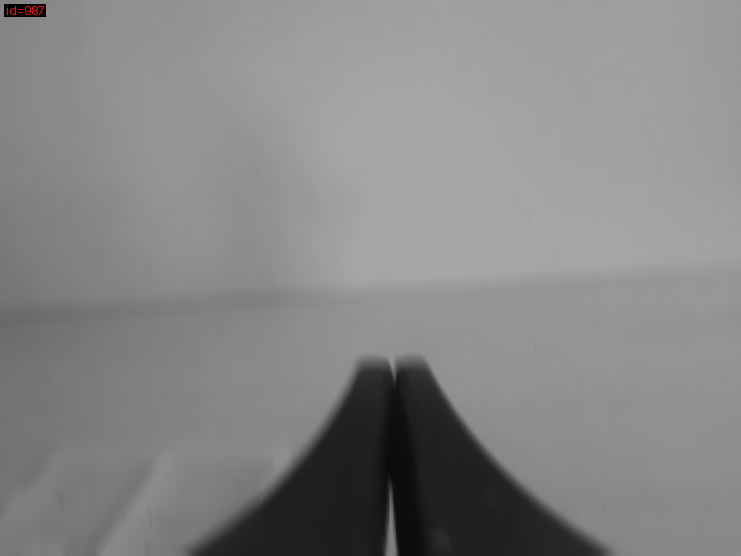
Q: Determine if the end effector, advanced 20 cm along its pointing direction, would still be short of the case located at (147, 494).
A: Yes
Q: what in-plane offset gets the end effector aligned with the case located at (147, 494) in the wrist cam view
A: Left: 16.9 cm / down: 25.0 cm
